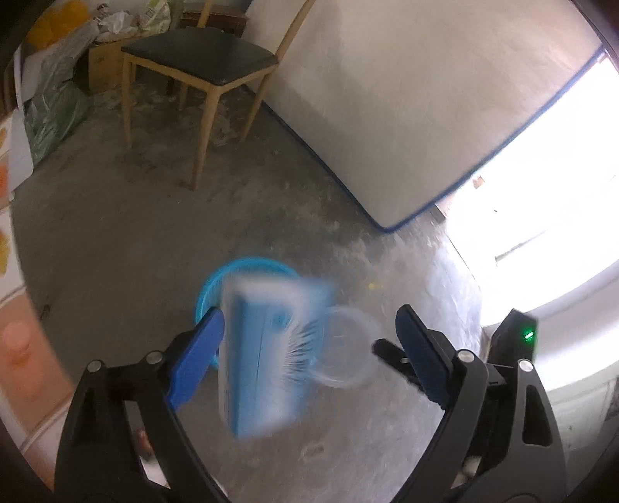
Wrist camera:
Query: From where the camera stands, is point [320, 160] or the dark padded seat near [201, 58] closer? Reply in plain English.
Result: Pretty sure it's the dark padded seat near [201, 58].
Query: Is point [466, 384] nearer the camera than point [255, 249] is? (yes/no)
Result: Yes
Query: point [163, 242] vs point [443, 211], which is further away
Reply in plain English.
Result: Probably point [443, 211].
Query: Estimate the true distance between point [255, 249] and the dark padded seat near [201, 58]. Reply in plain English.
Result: Close to 57.8 cm.
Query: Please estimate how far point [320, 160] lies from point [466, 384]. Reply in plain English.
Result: Just about 110.5 cm.
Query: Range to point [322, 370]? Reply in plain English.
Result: 64.2 cm.
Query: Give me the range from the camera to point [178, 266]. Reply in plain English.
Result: It's roughly 58.3 cm from the lens.
